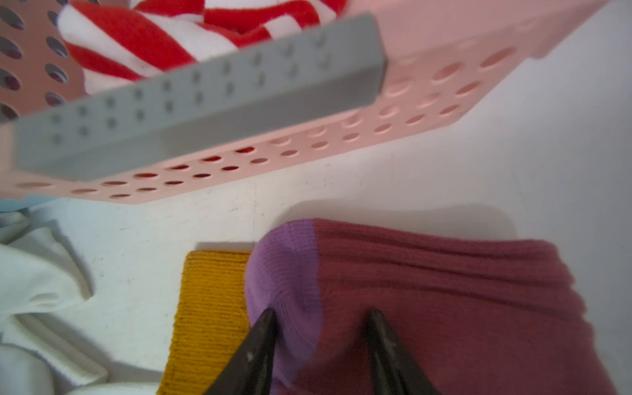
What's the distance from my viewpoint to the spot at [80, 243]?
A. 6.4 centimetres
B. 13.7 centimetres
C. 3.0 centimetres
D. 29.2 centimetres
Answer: B.
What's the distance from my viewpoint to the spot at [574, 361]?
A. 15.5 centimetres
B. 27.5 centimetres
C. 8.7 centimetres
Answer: C.
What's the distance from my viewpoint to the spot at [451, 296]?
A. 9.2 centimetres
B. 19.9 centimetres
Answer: A.
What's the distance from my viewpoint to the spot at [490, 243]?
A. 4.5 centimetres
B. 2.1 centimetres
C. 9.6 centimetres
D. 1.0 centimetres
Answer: C.
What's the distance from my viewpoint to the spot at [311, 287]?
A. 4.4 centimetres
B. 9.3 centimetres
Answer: B.
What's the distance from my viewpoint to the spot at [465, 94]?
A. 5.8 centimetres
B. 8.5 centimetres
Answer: B.
